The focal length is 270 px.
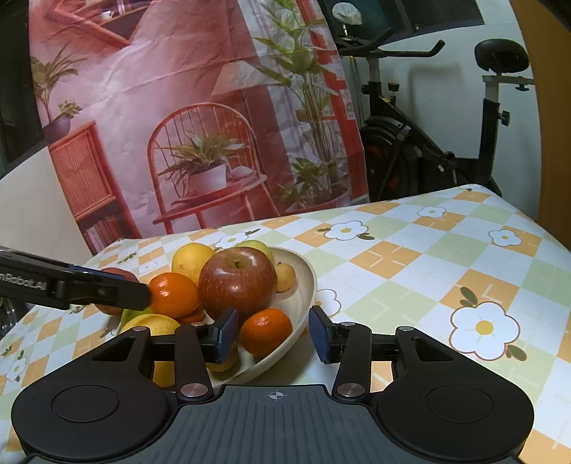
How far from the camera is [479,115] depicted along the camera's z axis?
79.2 centimetres

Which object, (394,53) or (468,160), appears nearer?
(468,160)

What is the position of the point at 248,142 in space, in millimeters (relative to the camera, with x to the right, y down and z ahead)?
(-96, -407, 945)

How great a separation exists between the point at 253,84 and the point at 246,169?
0.340m

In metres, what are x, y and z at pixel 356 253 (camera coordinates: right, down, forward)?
(0.088, 0.004, 0.276)

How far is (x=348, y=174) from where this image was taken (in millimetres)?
1158

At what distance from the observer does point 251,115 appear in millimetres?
914

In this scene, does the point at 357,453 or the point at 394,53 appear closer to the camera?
the point at 357,453

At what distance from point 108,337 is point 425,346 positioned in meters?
0.315

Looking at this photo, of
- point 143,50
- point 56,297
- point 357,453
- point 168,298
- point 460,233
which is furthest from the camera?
point 143,50

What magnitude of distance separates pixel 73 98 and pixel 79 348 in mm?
874

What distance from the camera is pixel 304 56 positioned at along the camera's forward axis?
899 millimetres

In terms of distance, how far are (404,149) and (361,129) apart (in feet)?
0.878

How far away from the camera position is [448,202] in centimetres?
32.2

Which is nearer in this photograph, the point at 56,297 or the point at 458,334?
the point at 56,297

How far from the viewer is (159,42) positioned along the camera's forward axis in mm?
671

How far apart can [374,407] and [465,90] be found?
134.2 cm

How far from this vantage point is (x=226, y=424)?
0.046 m

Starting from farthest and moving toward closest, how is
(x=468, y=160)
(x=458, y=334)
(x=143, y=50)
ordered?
1. (x=468, y=160)
2. (x=143, y=50)
3. (x=458, y=334)

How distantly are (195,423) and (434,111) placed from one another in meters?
1.459

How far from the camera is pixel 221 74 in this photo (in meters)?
0.811

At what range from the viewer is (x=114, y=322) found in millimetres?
285

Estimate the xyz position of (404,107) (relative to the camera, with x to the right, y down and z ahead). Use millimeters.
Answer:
(713, -777, 1171)
